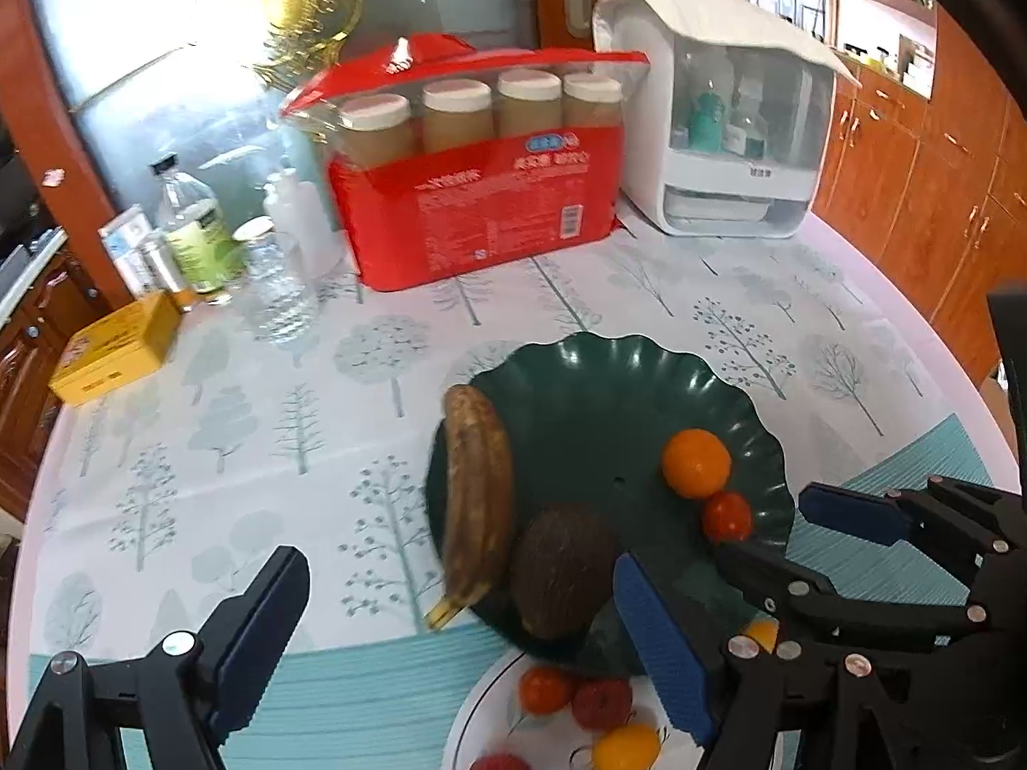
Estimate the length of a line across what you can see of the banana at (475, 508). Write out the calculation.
True size ≈ 3.5 cm
Edge pixels: (446, 506), (513, 512)
Apparent size = √((513 - 446)² + (512 - 506)²) = 67 px
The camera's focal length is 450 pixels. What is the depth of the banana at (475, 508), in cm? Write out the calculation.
Distance = focal length · true size / apparent size = 450 · 3.5 / 67 = 23.5 cm
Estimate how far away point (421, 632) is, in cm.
24.7
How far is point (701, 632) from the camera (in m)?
0.075
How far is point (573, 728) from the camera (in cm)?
20.2
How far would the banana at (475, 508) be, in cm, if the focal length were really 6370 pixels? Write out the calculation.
Distance = focal length · true size / apparent size = 6370 · 3.5 / 67 = 332.8 cm
